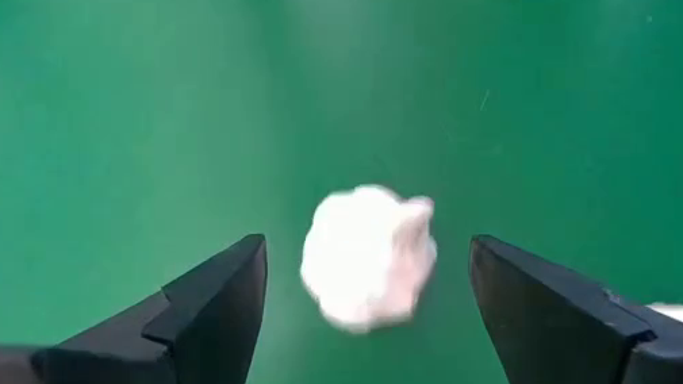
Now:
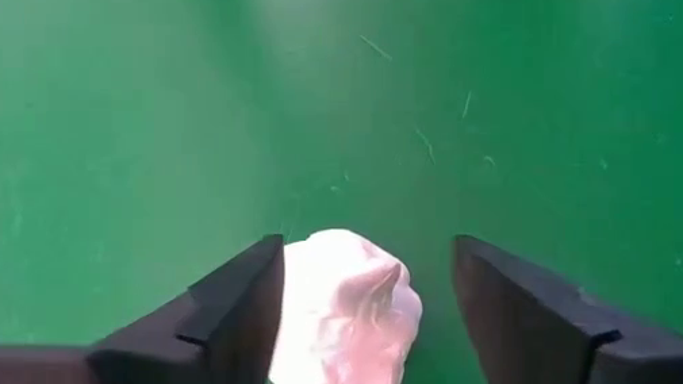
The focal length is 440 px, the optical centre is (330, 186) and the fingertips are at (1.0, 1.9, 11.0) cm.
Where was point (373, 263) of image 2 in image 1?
[403, 209]
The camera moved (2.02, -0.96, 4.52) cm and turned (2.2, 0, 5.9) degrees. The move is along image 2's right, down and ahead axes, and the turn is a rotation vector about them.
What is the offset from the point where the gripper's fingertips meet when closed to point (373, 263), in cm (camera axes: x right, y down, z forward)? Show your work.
In image 1: (403, 209)
Lens distortion: small
Corrected for the turn = (403, 209) rotated by (-2.2, 0, -5.9) degrees = (406, 218)
Disparity in y = 218 - 263 = -45 px
Pixels from centre = 218 - 186 = 32 px
Depth = (focal length * move down - pixels from centre * move ahead) / disparity = (440 * (-0.96) - 32 * 4.52) / (-45) = (-422.4 - 144.64) / (-45) = -567.04 / (-45) = 12.6 cm
Right of the camera = (x - centre x) * depth / focal length = (373 - 330) * 12.6 / 440 = 1.2 cm
Down from the camera = (y - centre y) * depth / focal length = (263 - 186) * 12.6 / 440 = 2.2 cm
From the fingertips = (right, down, depth) - fingertips = (1.2, 2.2, 12.6) - (1.0, 1.9, 11.0) = (0.2, 0.3, 1.6) cm
Between the fingers? maybe
